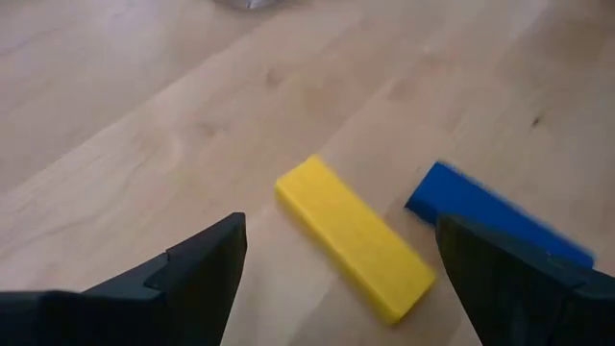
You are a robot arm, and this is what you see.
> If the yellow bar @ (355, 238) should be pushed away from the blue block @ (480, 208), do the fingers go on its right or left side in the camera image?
Right
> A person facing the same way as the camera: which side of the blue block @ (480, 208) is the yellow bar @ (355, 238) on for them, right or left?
Left
